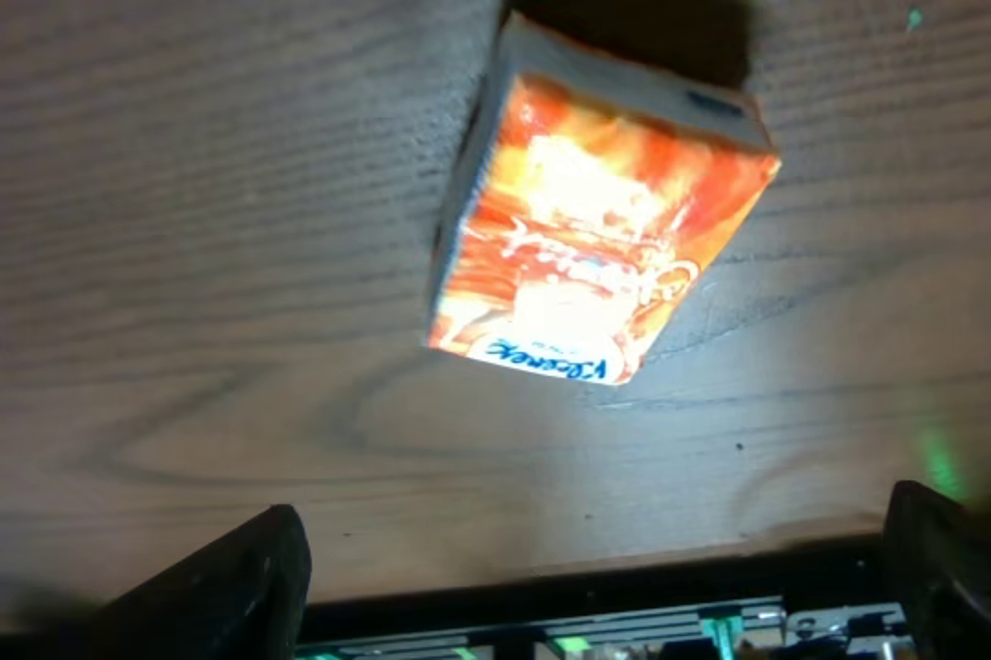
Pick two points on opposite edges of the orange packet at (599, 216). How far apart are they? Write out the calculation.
Actual size ~ 6.8 cm
Edge pixels: (547, 372), (650, 68)
Size in pixels = sqrt((650 - 547)**2 + (372 - 68)**2) = 321 px
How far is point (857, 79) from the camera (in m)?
0.123
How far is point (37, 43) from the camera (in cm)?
11.4
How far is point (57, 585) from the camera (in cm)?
31.4
